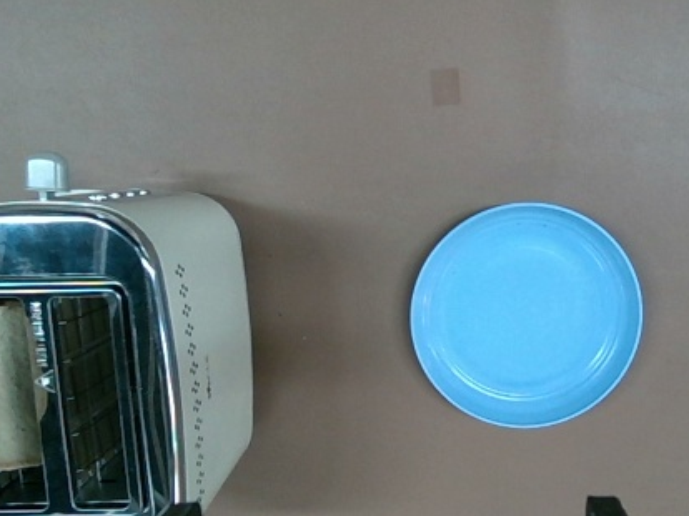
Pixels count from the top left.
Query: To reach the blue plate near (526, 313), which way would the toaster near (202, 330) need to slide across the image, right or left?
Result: right
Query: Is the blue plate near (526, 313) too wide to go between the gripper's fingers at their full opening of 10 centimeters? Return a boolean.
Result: true
